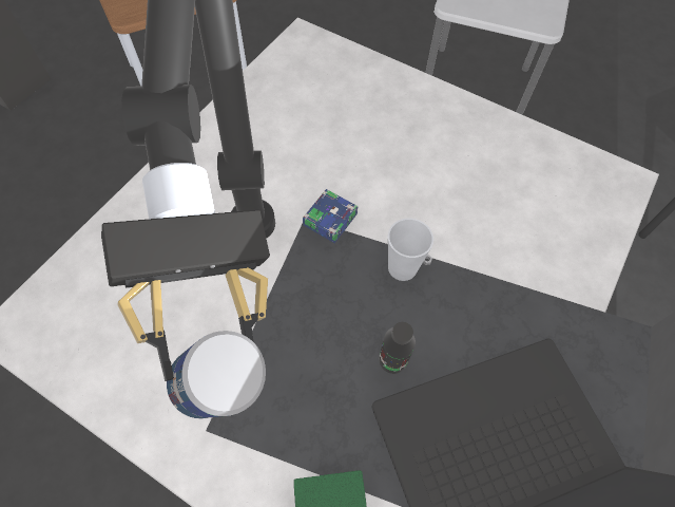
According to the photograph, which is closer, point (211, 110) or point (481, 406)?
point (481, 406)

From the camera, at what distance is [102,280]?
0.920 m

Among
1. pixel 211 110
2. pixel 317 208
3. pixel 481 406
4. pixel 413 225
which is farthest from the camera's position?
pixel 211 110

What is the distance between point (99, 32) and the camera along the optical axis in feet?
7.771

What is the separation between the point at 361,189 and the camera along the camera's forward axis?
1.025m

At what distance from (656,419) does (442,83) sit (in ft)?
2.893

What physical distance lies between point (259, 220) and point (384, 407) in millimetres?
403

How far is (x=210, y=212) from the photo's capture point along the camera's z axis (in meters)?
0.535

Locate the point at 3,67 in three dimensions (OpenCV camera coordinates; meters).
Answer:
(-1.280, -0.714, 2.012)

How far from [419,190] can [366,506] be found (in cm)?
57.8

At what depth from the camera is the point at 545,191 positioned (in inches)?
40.56

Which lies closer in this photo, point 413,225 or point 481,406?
point 481,406

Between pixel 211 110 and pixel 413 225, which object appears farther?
pixel 211 110

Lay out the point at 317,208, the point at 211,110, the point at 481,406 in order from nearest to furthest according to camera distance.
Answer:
1. the point at 481,406
2. the point at 317,208
3. the point at 211,110

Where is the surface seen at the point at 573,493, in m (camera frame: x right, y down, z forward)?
(0.335, 0.340, 0.735)

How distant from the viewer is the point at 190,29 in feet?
1.805

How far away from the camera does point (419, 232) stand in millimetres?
882

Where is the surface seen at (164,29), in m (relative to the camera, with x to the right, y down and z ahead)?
(-0.176, -0.228, 0.532)

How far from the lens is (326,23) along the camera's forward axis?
95.52 inches

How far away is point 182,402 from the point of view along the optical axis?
1.571 ft

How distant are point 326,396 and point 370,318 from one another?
15.2 cm

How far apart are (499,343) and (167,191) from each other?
1.990ft

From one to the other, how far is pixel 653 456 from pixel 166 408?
0.971m
